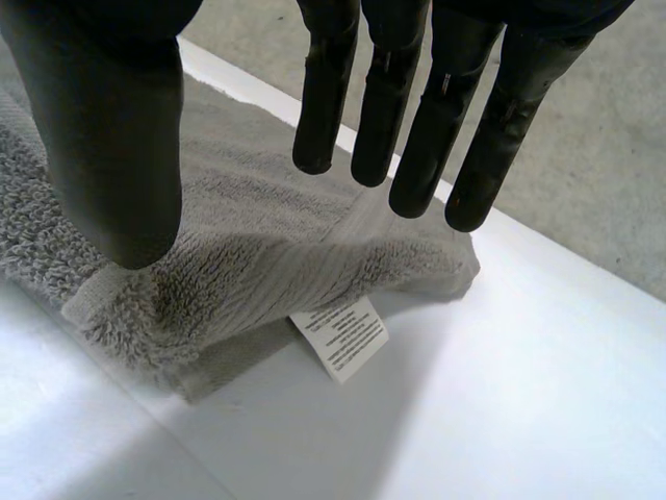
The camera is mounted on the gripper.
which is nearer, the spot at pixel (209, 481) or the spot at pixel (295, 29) the spot at pixel (209, 481)
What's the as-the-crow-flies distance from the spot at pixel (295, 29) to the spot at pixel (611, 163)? 496 mm
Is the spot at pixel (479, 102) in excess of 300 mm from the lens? yep
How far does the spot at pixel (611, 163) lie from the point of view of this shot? 501 mm
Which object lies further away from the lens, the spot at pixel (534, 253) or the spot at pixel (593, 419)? the spot at pixel (534, 253)
